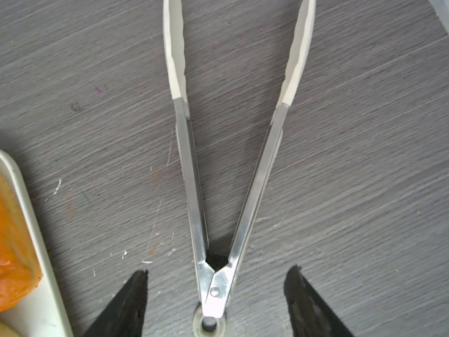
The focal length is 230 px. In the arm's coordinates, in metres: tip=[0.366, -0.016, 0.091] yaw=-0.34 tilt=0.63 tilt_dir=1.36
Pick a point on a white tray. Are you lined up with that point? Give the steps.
White tray: pixel (36, 316)
Spot straight below the gripper: (226, 238)
Gap right in the picture ≈ -0.139 m
Gap up in the picture ≈ -0.052 m
Picture right, in the arm's axes = (cos(yaw), sin(yaw)) = (cos(-0.34), sin(-0.34)) = (0.943, -0.333)
Picture up, in the arm's axes = (-sin(yaw), cos(yaw)) = (0.333, 0.943)
Move = gap right × picture right + gap up × picture up = -0.139 × (0.943, -0.333) + (-0.052) × (0.333, 0.943) = (-0.148, -0.003) m
New position = tip + move = (0.366, -0.016) + (-0.148, -0.003) = (0.218, -0.019) m
Length of the move = √((-0.148)² + (-0.003)²) = 0.148 m
Lined up (within 0.02 m)? 0.148 ≥ 0.02, so no
